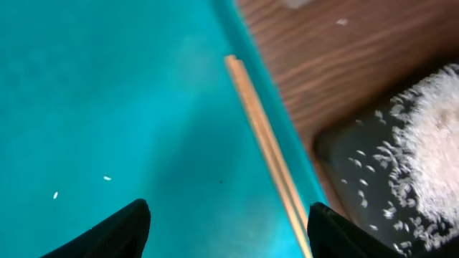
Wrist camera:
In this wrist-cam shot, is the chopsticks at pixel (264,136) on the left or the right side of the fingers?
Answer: right
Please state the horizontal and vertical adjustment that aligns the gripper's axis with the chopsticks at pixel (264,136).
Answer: right by 3.1 centimeters and down by 2.4 centimeters
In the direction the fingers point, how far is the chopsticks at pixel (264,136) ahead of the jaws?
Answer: around 11.3 centimeters
